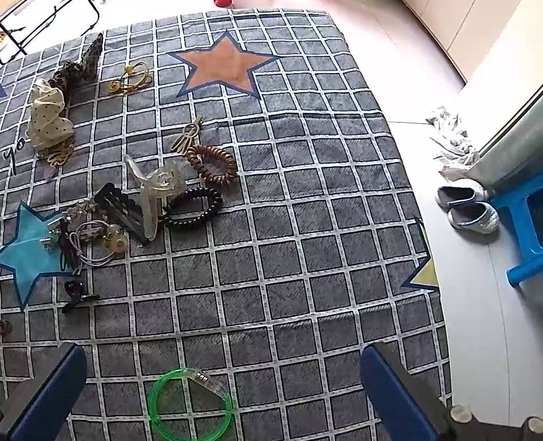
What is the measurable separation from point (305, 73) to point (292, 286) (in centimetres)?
29.5

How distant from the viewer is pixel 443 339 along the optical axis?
0.971 ft

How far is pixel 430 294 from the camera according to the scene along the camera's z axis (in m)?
0.315

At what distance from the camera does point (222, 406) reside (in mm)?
257

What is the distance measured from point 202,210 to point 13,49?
71.87 inches

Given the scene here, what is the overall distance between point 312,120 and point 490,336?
3.246 feet

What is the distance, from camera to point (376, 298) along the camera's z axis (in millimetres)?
311

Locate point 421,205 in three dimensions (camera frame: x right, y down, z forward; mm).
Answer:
(520, -61, 1031)

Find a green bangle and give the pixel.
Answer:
[189, 408]

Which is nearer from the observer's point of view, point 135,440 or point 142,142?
point 135,440

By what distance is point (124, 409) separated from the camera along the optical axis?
242mm

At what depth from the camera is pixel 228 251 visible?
1.026 feet

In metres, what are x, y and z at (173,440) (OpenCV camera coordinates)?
(-0.083, 0.200, 0.236)

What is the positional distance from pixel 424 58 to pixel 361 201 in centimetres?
144.5

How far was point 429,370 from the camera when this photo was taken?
0.283m

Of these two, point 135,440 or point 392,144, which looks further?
point 392,144

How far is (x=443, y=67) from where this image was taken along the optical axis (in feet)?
4.391

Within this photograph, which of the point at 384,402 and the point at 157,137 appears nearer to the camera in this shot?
the point at 384,402
